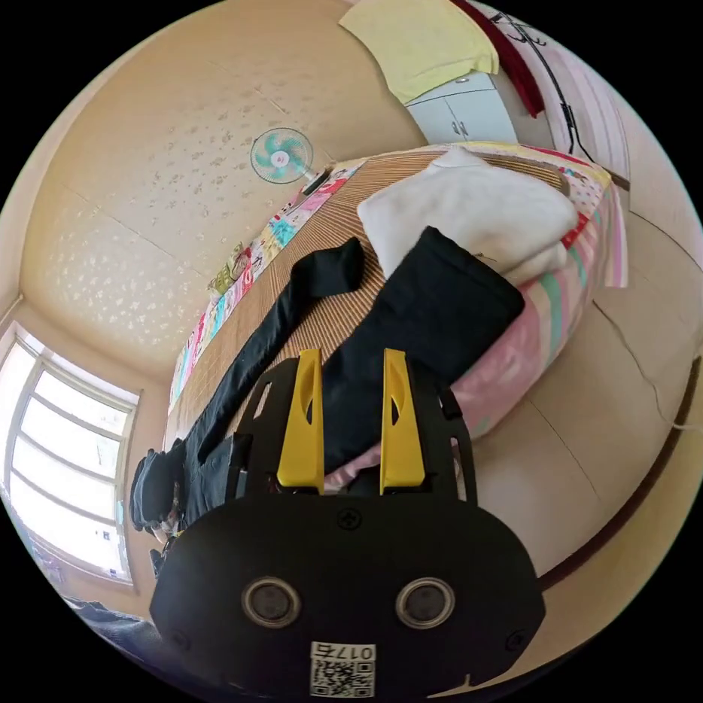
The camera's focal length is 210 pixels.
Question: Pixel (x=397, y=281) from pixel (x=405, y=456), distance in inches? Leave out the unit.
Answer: 8.7

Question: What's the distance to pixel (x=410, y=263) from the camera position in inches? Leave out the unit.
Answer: 9.2

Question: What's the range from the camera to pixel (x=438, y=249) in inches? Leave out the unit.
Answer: 8.2

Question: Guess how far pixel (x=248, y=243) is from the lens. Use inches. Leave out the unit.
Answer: 59.3

